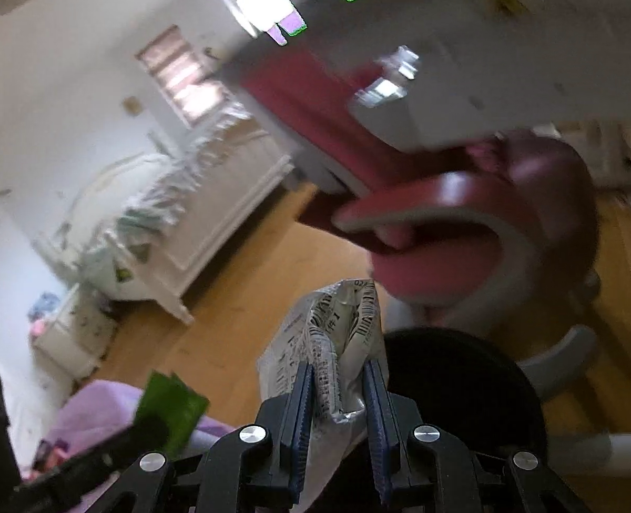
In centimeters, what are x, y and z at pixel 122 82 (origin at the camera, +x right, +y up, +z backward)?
(-262.7, 244.3, -340.6)

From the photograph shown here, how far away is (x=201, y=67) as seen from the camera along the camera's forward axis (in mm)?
3741

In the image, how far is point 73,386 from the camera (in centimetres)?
221.2

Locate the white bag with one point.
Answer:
(332,344)

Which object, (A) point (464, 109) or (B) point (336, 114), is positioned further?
(B) point (336, 114)

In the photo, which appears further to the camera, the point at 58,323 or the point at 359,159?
the point at 58,323

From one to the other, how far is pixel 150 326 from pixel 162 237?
85.9 centimetres

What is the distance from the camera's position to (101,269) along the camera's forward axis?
7.499ft

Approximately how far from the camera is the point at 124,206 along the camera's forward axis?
10.873 ft

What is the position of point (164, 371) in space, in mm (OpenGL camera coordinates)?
(-846, -609, -1580)

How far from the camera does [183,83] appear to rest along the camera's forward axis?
148.38 inches

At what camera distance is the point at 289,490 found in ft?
0.22

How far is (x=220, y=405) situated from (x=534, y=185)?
1237mm

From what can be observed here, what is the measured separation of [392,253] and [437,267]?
10.0 centimetres

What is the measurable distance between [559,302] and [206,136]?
211.7 centimetres

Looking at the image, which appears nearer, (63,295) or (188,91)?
(63,295)

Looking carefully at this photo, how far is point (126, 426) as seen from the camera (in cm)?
15.1

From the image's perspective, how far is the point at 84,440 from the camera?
1.073ft
